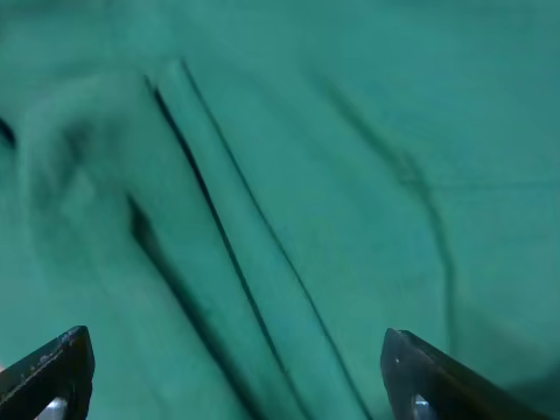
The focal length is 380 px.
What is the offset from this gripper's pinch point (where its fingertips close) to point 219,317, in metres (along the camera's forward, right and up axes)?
(0.124, -0.026, -0.028)

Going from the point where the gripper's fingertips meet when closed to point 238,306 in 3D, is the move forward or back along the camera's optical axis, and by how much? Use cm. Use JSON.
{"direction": "forward", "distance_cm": 12.4}

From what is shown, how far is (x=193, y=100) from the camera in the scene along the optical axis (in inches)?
8.63

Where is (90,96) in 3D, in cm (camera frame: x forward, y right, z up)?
(22.0, -11.5, 6.9)

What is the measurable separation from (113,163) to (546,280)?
25.2 cm

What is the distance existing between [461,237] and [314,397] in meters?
0.12

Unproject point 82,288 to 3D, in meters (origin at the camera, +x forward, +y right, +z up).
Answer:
(0.220, -0.120, -0.048)

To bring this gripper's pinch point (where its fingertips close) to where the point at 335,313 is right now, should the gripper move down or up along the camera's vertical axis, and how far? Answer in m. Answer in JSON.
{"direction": "down", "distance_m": 0.024}

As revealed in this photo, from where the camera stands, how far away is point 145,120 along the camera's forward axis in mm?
220

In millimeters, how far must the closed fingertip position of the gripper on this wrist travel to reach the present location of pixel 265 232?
126

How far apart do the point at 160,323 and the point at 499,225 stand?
0.20m

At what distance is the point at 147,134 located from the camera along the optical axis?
22.0 centimetres

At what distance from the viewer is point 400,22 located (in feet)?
0.71

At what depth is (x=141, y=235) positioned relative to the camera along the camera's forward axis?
8.66 inches

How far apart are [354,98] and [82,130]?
0.533ft

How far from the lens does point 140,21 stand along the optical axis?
220mm

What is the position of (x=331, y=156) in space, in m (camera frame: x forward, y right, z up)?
(0.218, 0.029, 0.030)

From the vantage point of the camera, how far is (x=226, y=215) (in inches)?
8.62

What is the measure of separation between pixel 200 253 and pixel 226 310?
0.04 m

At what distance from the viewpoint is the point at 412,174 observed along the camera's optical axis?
0.22 metres

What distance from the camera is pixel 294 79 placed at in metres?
0.22

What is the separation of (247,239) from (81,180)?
0.11 metres
